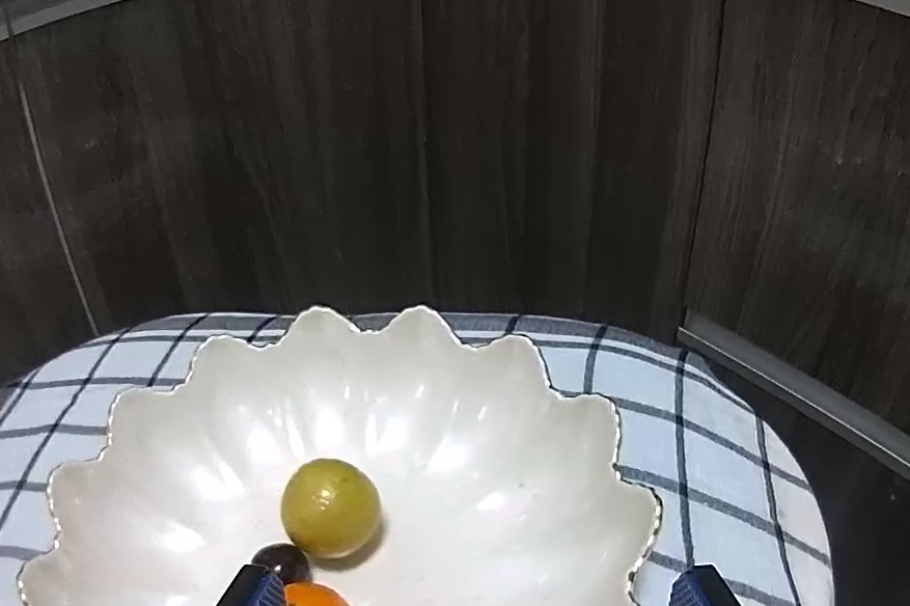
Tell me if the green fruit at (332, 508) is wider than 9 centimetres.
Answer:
no
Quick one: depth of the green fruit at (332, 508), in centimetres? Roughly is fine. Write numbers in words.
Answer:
twenty-eight centimetres
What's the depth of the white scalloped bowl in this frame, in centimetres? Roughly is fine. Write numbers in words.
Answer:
thirty-one centimetres
